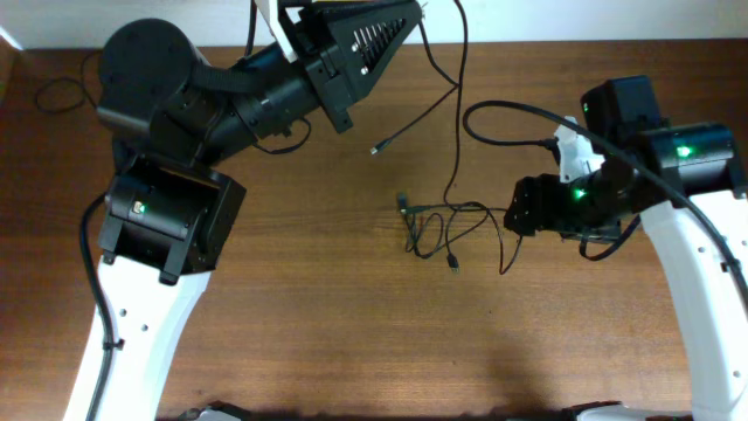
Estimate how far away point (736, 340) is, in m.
0.391
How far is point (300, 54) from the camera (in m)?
0.367
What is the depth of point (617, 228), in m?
0.601
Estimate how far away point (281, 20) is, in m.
0.414
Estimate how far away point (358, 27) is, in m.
0.390
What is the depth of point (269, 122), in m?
0.399
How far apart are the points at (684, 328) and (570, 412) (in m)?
0.304
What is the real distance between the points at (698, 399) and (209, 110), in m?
0.426
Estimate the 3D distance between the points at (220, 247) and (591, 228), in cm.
39.6
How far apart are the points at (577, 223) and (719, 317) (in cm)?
19.5
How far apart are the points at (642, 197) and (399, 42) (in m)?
0.240
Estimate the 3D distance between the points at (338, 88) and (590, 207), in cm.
29.0
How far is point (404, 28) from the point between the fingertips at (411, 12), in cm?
1.5
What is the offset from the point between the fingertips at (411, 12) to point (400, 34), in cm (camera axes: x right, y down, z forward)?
-0.9, 1.8, -0.2
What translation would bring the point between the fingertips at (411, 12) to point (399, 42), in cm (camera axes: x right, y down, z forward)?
-1.0, 2.4, 0.1
